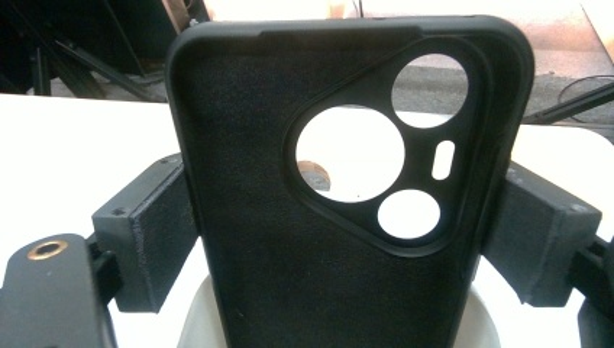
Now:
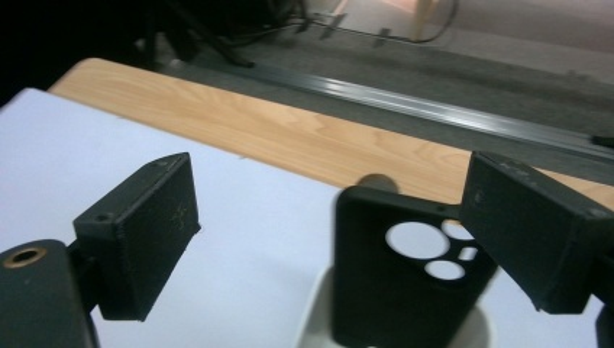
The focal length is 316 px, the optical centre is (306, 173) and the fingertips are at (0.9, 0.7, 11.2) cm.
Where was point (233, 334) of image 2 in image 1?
out of view
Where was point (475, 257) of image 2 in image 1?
[453, 166]
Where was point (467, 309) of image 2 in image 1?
[459, 285]
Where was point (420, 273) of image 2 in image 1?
[371, 234]
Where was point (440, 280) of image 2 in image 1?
[407, 241]
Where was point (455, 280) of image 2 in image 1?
[430, 233]
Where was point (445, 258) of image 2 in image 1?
[406, 184]
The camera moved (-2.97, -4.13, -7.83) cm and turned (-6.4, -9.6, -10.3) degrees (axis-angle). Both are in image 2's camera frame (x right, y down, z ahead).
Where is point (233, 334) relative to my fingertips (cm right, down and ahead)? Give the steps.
Same point in image 1: out of view, so can't triangulate
Depth ≈ 26.5 cm
Right of the camera = (x - centre x) · depth / focal length = (233 - 306) · 26.5 / 316 = -6.1 cm
Down from the camera = (y - centre y) · depth / focal length = (334 - 173) · 26.5 / 316 = 13.5 cm
Offset = (right, down, depth) - fingertips = (-6.1, 13.5, 26.5) - (0.9, 0.7, 11.2) = (-7.0, 12.8, 15.3) cm
Would the fingertips close on that exact spot? no
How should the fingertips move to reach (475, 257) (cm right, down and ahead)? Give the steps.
Same point in image 1: (453, 166)
Lens distortion: small
With the camera's turn undone = (453, 166) rotated by (6.4, 9.6, 10.3) degrees = (526, 162)
Parallax in y = 162 - 257 = -95 px
Pixels from centre = 162 - 173 = -11 px
Depth = (focal length · move down - pixels from centre · move ahead) / parallax = (316 · (-4.13) - (-11) · (-7.83)) / (-95) = (-1305.08 - 86.13) / (-95) = -1391.21 / (-95) = 14.6 cm
Right of the camera = (x - centre x) · depth / focal length = (475 - 306) · 14.6 / 316 = 7.8 cm
Down from the camera = (y - centre y) · depth / focal length = (257 - 173) · 14.6 / 316 = 3.9 cm
Offset = (right, down, depth) - fingertips = (7.8, 3.9, 14.6) - (0.9, 0.7, 11.2) = (6.9, 3.2, 3.4) cm
Would the fingertips close on that exact spot? no
